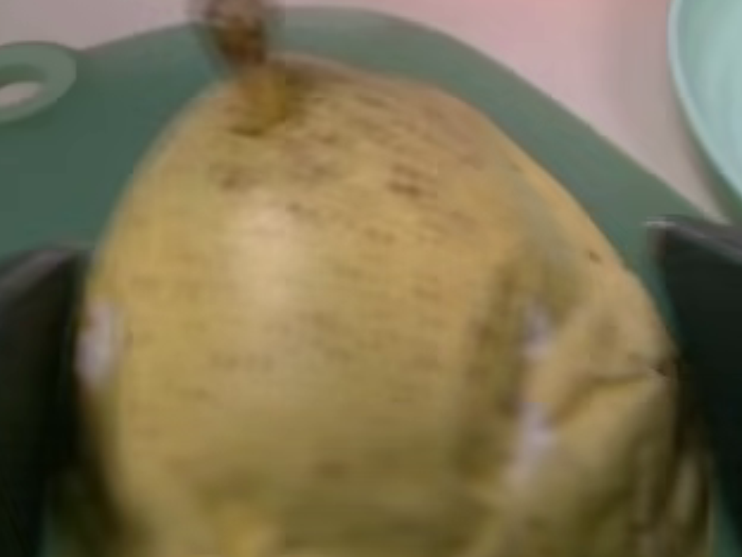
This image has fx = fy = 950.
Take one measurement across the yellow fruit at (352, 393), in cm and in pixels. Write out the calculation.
Actual span ≈ 5.2 cm
Edges: (76, 366), (678, 426)
Span in pixels = √((678 - 76)² + (426 - 366)²) = 605 px
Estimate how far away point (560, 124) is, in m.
0.210
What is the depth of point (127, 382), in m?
0.077
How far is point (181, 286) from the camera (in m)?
0.076
